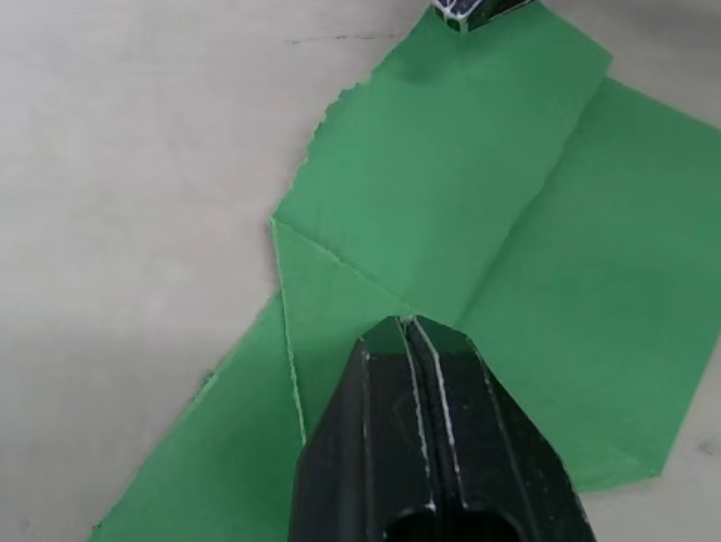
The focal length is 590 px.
The spot at (678,541) or the spot at (694,196): which one is farther away from the camera?
spot at (694,196)
Give the depth of the spot at (253,101) relative to the camera. Measure in inches. Just the number.
5.3
What's the straight distance from the spot at (468,261) over to the spot at (631,339) (inches)? Just the number.
1.4
What's the camera depth reading for the spot at (464,138) (inches)? Just the number.
5.0
Is the separation between the spot at (631,339) and the camera under 6.3 inches?
yes
For this image, determine the depth of the spot at (468,261). Measure in inches. Just the number.
4.5
Compute the depth of the spot at (253,135) in camera coordinates. Measure in inches. Just the number.
5.1
